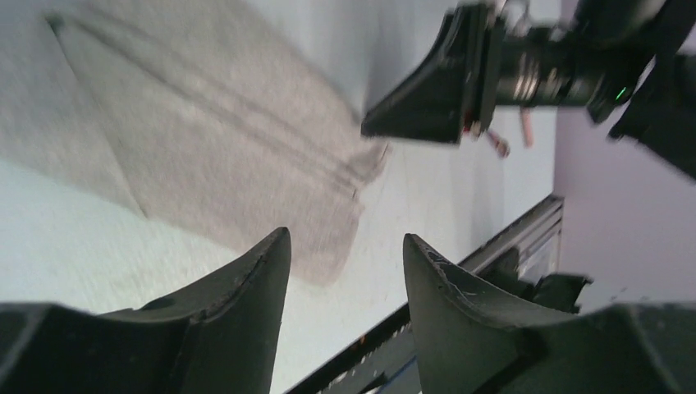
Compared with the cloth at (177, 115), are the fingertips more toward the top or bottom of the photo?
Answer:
The fingertips are closer to the bottom edge than the cloth at (177, 115).
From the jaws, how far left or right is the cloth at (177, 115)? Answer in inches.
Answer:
4.5 inches left, roughly.
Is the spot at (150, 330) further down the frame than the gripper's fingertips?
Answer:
Yes.
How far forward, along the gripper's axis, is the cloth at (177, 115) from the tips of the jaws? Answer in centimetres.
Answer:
Still 11.2 centimetres.
